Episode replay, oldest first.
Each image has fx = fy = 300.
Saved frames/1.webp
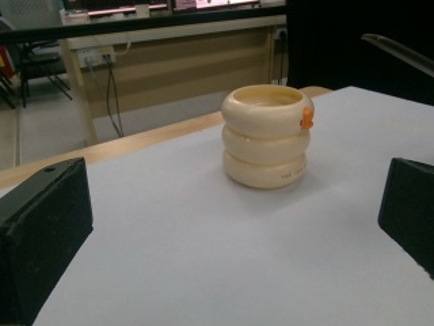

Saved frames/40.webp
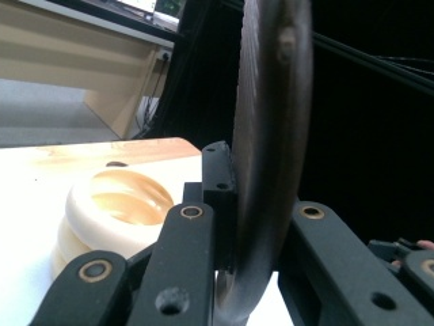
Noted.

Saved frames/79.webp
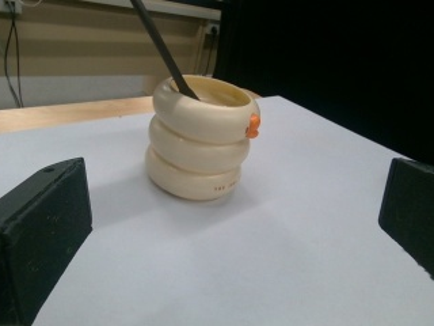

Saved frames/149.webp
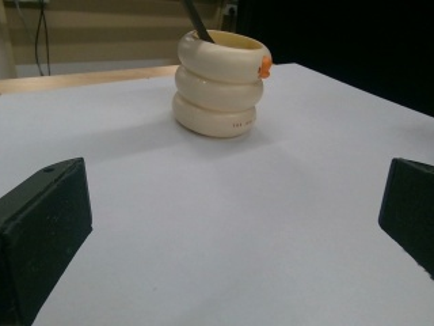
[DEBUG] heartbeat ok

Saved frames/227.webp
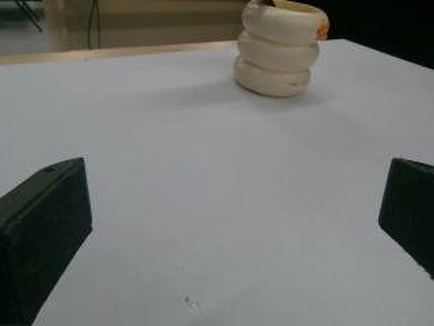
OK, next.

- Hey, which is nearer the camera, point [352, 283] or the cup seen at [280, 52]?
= point [352, 283]
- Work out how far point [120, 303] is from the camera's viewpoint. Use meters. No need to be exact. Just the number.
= 0.15
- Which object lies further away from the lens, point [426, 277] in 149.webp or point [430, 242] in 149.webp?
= point [426, 277] in 149.webp
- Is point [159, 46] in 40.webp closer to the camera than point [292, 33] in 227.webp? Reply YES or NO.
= NO.
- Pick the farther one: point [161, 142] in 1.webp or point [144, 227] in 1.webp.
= point [161, 142] in 1.webp
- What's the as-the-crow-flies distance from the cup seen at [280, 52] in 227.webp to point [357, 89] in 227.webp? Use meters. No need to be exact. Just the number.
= 0.18
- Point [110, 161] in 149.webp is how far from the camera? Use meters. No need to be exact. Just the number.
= 0.27
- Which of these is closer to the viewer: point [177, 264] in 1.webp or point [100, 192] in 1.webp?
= point [177, 264] in 1.webp
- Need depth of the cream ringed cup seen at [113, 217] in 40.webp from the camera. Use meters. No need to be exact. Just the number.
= 0.22
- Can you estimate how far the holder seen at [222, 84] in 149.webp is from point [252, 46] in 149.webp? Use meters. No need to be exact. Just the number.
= 0.07
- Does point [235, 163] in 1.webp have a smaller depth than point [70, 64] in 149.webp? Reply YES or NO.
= YES.
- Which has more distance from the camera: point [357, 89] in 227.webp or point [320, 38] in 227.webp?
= point [357, 89] in 227.webp
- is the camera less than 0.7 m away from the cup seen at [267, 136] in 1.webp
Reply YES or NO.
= YES.
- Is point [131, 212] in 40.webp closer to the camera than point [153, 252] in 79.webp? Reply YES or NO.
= NO.
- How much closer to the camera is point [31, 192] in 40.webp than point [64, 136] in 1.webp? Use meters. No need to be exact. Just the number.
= 1.81
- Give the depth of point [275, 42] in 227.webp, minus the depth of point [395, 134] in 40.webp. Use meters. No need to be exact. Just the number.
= -0.75
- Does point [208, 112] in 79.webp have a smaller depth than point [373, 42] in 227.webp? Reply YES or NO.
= YES.
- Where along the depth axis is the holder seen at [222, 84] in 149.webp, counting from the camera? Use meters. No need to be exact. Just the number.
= 0.30
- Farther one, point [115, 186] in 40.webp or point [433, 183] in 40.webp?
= point [433, 183] in 40.webp
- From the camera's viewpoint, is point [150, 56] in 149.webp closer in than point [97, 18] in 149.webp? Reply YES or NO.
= NO.
